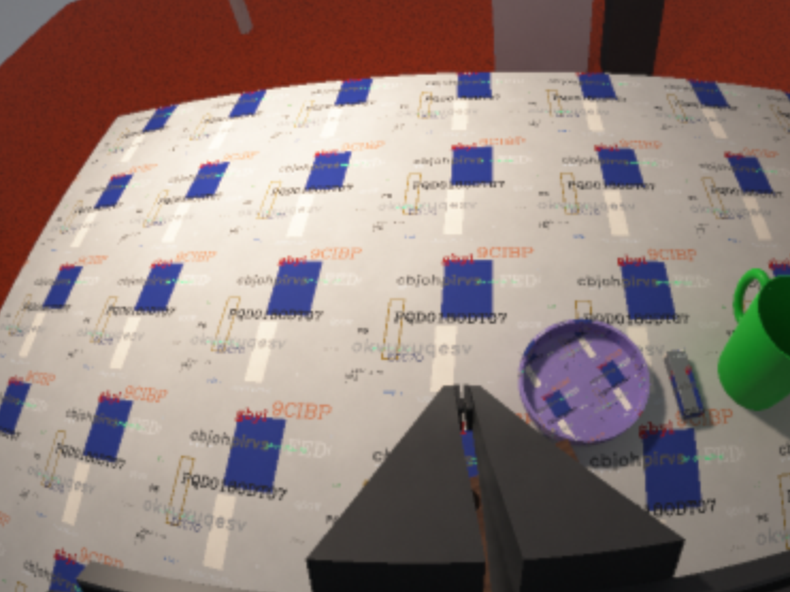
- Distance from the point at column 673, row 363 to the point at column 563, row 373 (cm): 10
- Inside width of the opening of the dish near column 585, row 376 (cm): 10
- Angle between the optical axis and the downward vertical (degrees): 36
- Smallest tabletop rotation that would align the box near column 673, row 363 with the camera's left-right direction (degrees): 88
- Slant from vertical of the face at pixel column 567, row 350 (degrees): 90
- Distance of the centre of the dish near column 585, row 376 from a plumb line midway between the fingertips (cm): 14
